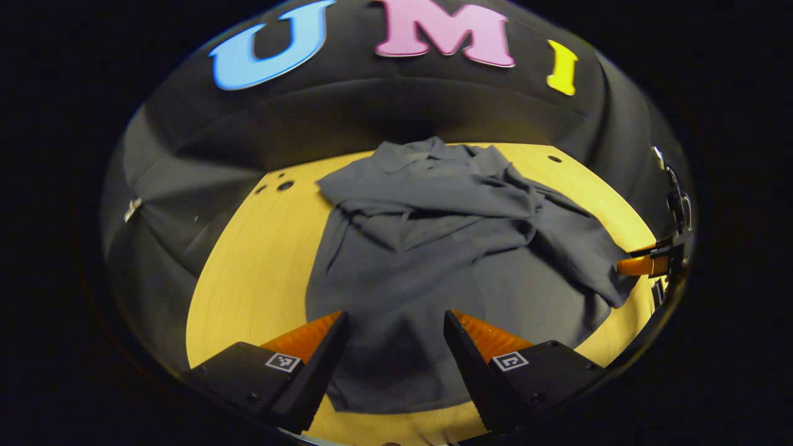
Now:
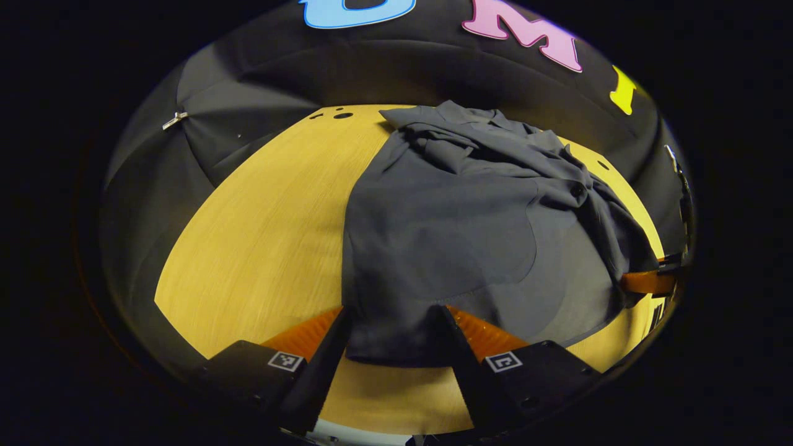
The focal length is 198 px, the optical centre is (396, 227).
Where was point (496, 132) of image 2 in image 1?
[436, 170]
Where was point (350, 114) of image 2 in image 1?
[292, 182]
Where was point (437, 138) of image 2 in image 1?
[370, 215]
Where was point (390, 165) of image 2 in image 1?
[333, 257]
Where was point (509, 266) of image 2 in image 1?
hidden
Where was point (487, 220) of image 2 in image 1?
[433, 296]
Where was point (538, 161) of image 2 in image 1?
[479, 204]
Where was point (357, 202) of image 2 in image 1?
[314, 303]
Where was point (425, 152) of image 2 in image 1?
[363, 230]
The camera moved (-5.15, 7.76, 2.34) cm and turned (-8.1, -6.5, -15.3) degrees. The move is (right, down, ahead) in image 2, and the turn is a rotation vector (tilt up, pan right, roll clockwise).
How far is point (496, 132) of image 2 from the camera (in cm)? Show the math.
In image 1: (436, 170)
Lens distortion: too large to triangulate
Estimated depth: about 37.0 cm
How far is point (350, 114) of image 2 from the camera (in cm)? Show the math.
In image 1: (292, 182)
Lens distortion: too large to triangulate
Estimated depth: about 45.6 cm
